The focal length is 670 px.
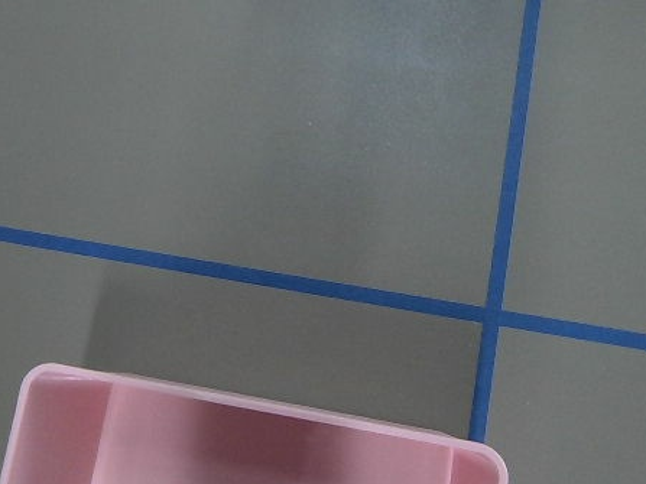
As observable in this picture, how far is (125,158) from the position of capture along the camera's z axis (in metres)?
0.46

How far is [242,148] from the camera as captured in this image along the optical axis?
1.509 feet

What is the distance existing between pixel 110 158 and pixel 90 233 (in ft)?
0.18

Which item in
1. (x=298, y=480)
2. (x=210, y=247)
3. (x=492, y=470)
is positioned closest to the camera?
(x=492, y=470)

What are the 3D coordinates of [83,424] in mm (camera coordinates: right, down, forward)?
(-146, 111, 407)

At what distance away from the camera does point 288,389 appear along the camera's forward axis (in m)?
0.43

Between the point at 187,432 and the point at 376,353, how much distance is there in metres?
0.13

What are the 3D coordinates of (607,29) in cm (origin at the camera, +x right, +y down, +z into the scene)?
(19.4, -14.5, 45.6)

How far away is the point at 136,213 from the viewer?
1.503ft

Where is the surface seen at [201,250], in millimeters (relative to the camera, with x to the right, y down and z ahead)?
(-83, 6, 452)

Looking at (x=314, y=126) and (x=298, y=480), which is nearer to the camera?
(x=298, y=480)

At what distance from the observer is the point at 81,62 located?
47.6cm

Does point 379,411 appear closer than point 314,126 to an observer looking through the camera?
Yes

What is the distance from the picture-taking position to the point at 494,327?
0.43m

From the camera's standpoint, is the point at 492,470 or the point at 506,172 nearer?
the point at 492,470

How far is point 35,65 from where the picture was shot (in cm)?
47.8

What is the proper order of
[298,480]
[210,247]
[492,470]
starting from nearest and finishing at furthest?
[492,470] → [298,480] → [210,247]

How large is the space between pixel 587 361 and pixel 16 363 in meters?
0.37

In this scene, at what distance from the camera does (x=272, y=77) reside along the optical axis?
46.6 centimetres

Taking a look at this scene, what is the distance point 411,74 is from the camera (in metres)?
0.46

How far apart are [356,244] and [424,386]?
0.329 feet

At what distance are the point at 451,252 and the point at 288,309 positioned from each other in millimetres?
114

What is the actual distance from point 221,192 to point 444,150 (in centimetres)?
15.4
